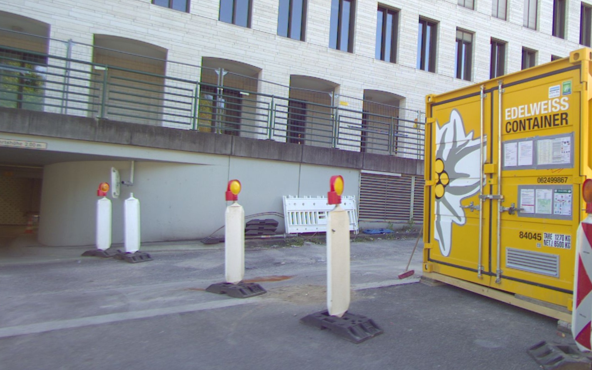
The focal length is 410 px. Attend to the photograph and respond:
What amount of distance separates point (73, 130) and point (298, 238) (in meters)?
5.62

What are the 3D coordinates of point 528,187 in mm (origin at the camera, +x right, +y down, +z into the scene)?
(2690, 32, 4543)

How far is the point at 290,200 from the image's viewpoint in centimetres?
1118

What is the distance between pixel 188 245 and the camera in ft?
32.1

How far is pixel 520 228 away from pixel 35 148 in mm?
9404

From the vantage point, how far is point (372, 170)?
12395 millimetres

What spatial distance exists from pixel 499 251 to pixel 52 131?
8866 millimetres

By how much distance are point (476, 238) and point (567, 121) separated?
1.79 m

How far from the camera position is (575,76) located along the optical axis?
13.1 feet

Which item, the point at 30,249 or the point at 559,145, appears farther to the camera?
the point at 30,249

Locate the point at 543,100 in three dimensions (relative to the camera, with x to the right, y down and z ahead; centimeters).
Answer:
(277, -91, 437)

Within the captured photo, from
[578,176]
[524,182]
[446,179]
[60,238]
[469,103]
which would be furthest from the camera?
[60,238]

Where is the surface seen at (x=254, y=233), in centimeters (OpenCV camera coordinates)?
(-104, 120, 1064)

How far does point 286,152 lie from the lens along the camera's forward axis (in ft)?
36.8

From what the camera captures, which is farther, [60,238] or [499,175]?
[60,238]

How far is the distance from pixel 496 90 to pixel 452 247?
2.10 m

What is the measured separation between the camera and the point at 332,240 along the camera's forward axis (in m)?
4.20

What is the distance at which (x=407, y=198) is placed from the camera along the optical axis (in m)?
13.0

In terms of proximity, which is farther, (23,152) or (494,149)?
(23,152)

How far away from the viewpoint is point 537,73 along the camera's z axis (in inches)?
174

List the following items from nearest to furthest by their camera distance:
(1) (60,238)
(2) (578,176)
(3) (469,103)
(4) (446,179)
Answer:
(2) (578,176) → (3) (469,103) → (4) (446,179) → (1) (60,238)

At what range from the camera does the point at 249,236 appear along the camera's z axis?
34.4 feet

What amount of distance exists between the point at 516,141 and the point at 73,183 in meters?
10.1
